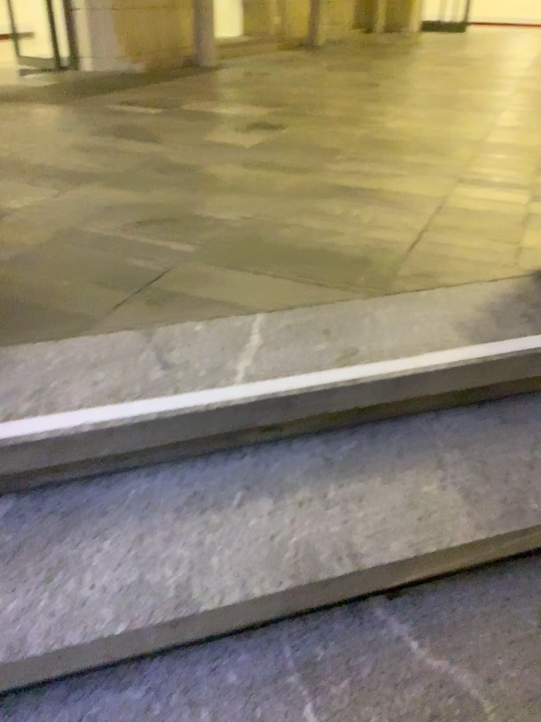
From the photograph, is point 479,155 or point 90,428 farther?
point 479,155

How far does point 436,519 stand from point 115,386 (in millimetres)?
684

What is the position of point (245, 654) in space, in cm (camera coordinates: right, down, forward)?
(-4, 53, 107)

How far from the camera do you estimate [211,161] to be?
9.35ft

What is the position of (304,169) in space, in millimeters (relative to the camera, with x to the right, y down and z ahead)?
(159, -837, 2746)

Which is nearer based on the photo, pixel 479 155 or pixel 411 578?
pixel 411 578

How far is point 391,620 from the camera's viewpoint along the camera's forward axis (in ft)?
3.70

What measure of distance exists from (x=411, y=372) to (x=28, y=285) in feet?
3.44

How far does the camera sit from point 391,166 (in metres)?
2.82

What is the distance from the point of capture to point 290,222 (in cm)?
211

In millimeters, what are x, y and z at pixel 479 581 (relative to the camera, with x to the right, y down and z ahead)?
(419, 455, 1206)

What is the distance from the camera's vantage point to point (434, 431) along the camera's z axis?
1.37 meters

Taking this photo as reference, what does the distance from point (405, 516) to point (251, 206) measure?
1444 millimetres

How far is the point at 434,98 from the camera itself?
4594 millimetres

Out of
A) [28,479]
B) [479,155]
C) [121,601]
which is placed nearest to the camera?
[121,601]

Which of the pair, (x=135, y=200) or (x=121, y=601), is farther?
(x=135, y=200)

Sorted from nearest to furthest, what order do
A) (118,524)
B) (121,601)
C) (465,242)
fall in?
(121,601)
(118,524)
(465,242)

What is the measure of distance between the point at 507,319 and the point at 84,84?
14.9 ft

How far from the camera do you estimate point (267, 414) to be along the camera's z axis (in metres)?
1.24

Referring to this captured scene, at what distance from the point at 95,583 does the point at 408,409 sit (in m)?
0.78

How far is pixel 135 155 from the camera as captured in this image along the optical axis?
2.91 meters

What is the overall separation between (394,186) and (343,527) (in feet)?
5.86

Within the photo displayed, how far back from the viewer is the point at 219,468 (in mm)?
1254
